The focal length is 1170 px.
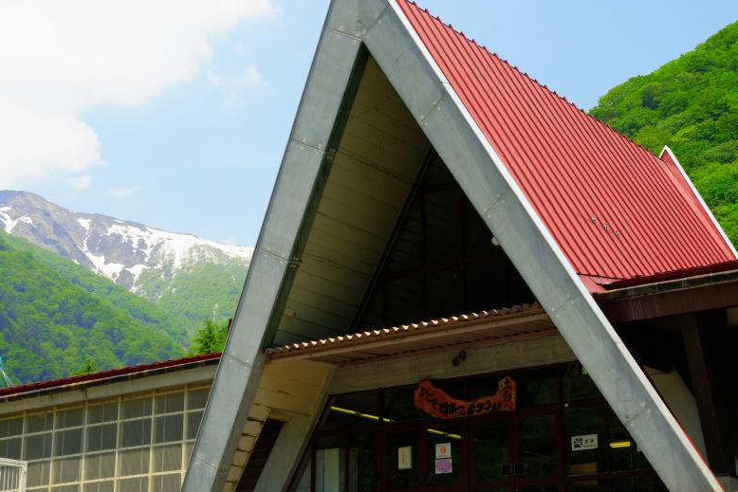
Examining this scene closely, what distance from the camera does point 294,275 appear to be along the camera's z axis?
61.1 ft

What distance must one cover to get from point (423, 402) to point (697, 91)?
38.4m

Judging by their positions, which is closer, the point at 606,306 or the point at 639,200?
the point at 606,306

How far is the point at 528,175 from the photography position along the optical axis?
16908 mm

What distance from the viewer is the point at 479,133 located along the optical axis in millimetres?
16275

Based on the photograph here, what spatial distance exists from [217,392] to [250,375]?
2.13ft

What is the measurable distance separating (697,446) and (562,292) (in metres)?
3.11

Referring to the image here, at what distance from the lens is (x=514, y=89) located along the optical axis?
19.8m

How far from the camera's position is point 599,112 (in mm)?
57071

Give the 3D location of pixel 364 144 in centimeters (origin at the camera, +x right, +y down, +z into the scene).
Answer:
(-7, -161, 1872)

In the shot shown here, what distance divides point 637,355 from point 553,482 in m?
2.58

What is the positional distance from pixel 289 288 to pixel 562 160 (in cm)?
478

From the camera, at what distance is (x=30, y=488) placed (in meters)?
22.4

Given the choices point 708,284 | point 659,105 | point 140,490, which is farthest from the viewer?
point 659,105

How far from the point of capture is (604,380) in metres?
14.5

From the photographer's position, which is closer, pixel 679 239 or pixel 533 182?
pixel 533 182

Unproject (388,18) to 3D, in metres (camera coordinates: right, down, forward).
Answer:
(0.28, -3.35, 17.43)

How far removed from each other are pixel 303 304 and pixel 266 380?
138 cm

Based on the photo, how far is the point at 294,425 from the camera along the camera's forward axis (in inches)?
795

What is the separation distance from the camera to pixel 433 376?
19.2m

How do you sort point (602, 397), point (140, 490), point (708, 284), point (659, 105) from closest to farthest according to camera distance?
1. point (708, 284)
2. point (602, 397)
3. point (140, 490)
4. point (659, 105)

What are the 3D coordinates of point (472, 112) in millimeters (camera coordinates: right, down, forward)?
(1501, -1934, 17136)

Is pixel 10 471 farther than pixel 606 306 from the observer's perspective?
Yes
